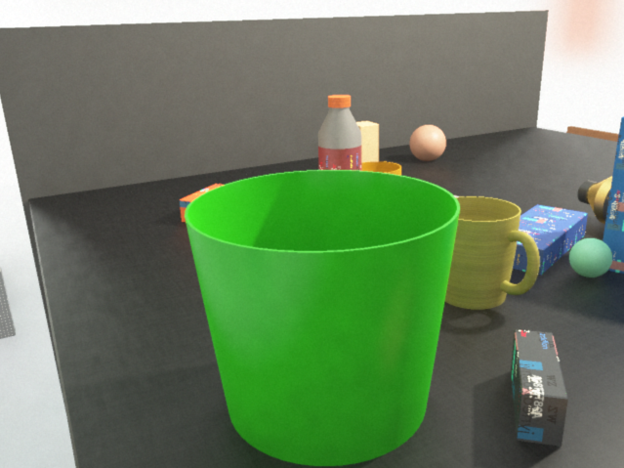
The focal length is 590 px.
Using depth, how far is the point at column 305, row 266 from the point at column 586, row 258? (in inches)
15.6 inches
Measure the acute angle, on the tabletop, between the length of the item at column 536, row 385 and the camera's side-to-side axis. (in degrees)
75 degrees
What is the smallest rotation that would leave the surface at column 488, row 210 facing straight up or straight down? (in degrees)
89 degrees
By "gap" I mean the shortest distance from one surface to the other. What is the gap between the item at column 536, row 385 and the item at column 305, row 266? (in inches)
2.2 inches
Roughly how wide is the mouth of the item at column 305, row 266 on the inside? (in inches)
6.6 inches
